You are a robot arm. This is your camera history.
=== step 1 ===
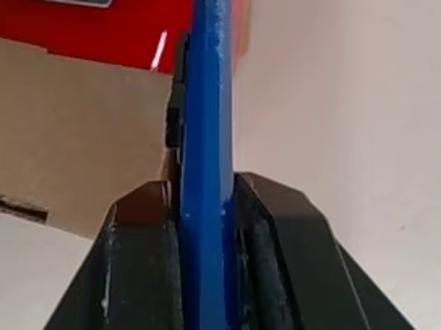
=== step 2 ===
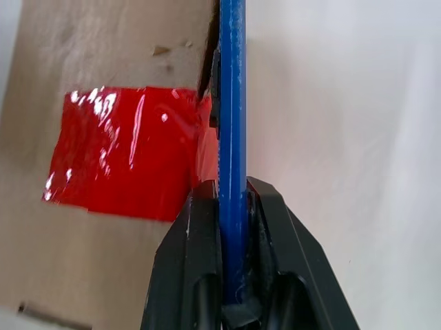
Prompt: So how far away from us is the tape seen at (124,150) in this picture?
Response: 114mm

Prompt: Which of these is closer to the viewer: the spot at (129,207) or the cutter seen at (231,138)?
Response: the cutter seen at (231,138)

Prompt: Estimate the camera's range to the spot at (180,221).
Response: 72mm

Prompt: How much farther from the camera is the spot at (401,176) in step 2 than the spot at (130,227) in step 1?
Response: 72mm

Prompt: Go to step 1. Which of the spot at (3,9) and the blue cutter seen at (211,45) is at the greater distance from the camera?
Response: the spot at (3,9)

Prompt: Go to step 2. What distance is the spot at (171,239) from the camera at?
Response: 66mm

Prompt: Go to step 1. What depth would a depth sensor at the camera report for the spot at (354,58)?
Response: 216mm

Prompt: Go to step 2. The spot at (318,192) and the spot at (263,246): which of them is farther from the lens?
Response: the spot at (318,192)

